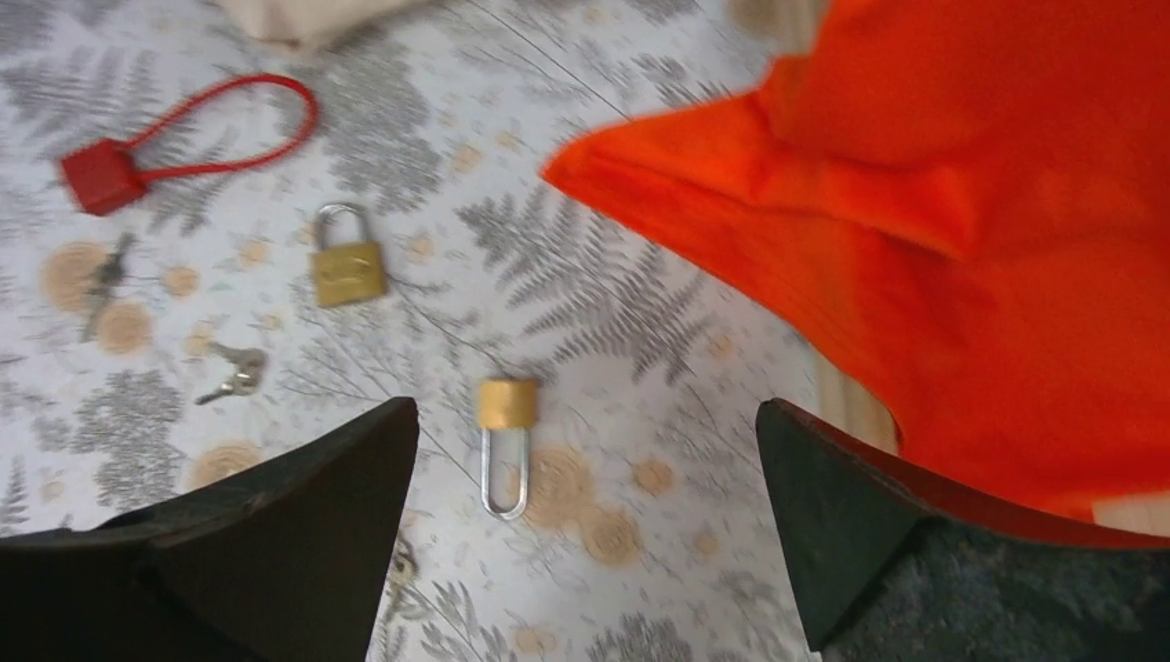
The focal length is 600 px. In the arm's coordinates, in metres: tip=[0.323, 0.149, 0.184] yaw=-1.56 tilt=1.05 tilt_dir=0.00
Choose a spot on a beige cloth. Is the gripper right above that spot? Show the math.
Beige cloth: at (311, 28)
Going straight down, the gripper lands at: (586, 429)
Offset right in the image ≈ -0.147 m
Offset up in the image ≈ 0.214 m
Image right, in the arm's axes = (cos(yaw), sin(yaw)) = (cos(-1.56), sin(-1.56)) = (0.011, -1.000)
Image up, in the arm's axes = (-sin(yaw), cos(yaw)) = (1.000, 0.011)
Move = offset right * image right + offset up * image up = -0.147 * (0.011, -1.000) + 0.214 * (1.000, 0.011) = (0.212, 0.149) m
Target = tip + move = (0.323, 0.149) + (0.212, 0.149) = (0.535, 0.298) m
Distance to move = sqrt(0.212^2 + 0.149^2) = 0.259 m
Lined up (within 0.02 m)? 0.259 >= 0.02, so no
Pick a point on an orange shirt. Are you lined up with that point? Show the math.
Orange shirt: at (919, 193)
Going straight down, the gripper lands at: (586, 429)
Offset right in the image ≈ 0.161 m
Offset up in the image ≈ 0.110 m
Image right, in the arm's axes = (cos(yaw), sin(yaw)) = (cos(-1.56), sin(-1.56)) = (0.011, -1.000)
Image up, in the arm's axes = (-sin(yaw), cos(yaw)) = (1.000, 0.011)
Move = offset right * image right + offset up * image up = 0.161 * (0.011, -1.000) + 0.110 * (1.000, 0.011) = (0.112, -0.160) m
Target = tip + move = (0.323, 0.149) + (0.112, -0.160) = (0.435, -0.011) m
Distance to move = sqrt(0.112^2 + (-0.160)^2) = 0.195 m
Lined up (within 0.02 m)? 0.195 >= 0.02, so no
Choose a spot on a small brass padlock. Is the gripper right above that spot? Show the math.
Small brass padlock: at (346, 265)
Going straight down, the gripper lands at: (586, 429)
Offset right in the image ≈ -0.130 m
Offset up in the image ≈ 0.089 m
Image right, in the arm's axes = (cos(yaw), sin(yaw)) = (cos(-1.56), sin(-1.56)) = (0.011, -1.000)
Image up, in the arm's axes = (-sin(yaw), cos(yaw)) = (1.000, 0.011)
Move = offset right * image right + offset up * image up = -0.130 * (0.011, -1.000) + 0.089 * (1.000, 0.011) = (0.088, 0.131) m
Target = tip + move = (0.323, 0.149) + (0.088, 0.131) = (0.411, 0.280) m
Distance to move = sqrt(0.088^2 + 0.131^2) = 0.158 m
Lined up (within 0.02 m)? 0.158 >= 0.02, so no
